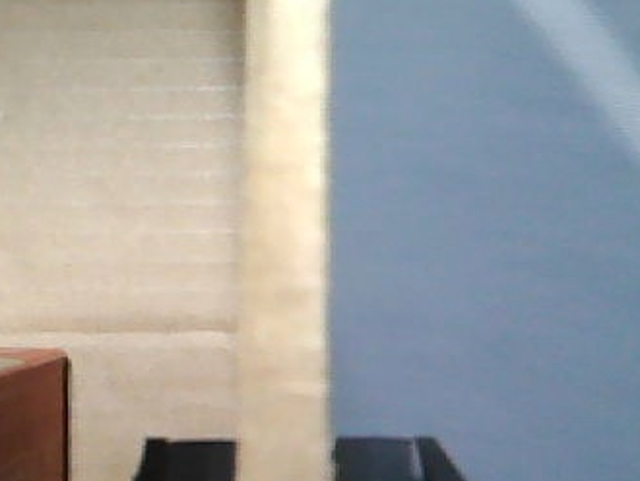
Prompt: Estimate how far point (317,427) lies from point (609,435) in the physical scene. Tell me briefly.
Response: ~49.8 centimetres

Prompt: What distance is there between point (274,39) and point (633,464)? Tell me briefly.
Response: approx 50.1 centimetres

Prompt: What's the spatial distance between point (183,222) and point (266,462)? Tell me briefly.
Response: I get 19.3 centimetres.

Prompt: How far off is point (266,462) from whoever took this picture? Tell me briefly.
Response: Estimated at 8.1 centimetres.

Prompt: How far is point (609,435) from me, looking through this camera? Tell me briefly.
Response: Around 54.2 centimetres.

